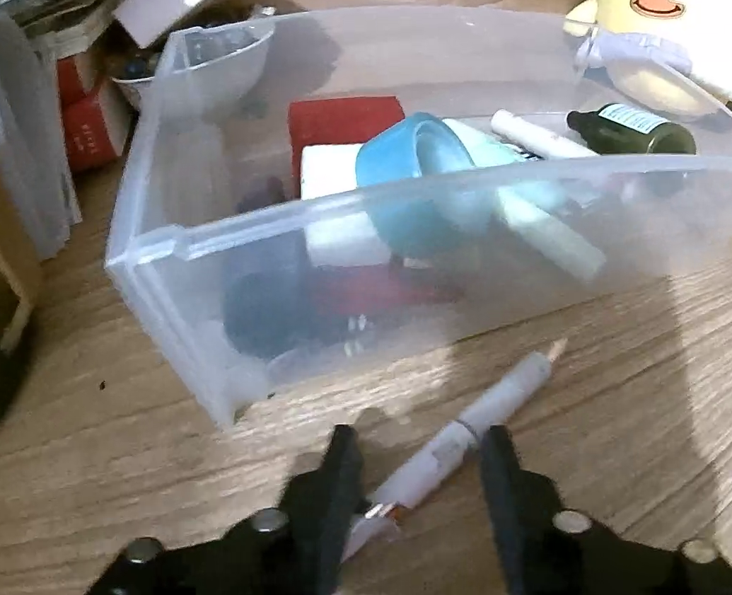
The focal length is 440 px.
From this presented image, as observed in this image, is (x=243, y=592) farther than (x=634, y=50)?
No

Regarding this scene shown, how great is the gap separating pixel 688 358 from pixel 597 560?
131 mm

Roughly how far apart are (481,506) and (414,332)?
0.187 ft

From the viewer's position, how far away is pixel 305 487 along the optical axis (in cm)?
9.0

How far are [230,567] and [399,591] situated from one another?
0.059m

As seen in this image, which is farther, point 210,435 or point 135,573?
point 210,435

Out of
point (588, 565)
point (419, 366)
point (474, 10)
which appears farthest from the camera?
point (474, 10)

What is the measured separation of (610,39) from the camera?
211mm

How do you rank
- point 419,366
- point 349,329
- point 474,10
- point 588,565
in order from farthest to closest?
point 474,10
point 419,366
point 349,329
point 588,565

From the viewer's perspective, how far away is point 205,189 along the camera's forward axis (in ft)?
0.545

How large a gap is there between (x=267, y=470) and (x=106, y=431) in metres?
0.064

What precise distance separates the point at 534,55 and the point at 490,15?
1.77 inches

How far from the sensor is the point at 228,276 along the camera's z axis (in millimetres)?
85

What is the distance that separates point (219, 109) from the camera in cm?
20.4

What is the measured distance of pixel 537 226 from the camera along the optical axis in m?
0.108

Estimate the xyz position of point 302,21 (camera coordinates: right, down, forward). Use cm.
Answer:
(-3.5, -13.5, 18.1)

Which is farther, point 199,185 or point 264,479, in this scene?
point 199,185

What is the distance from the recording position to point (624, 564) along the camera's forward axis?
0.056m

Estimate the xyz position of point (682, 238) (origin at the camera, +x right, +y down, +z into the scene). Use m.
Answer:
(0.130, -0.028, 0.145)

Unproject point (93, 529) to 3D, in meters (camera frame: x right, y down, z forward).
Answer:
(-0.093, 0.073, 0.108)

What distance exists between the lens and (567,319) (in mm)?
158

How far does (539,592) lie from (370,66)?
234 millimetres

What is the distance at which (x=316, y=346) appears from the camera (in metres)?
0.119
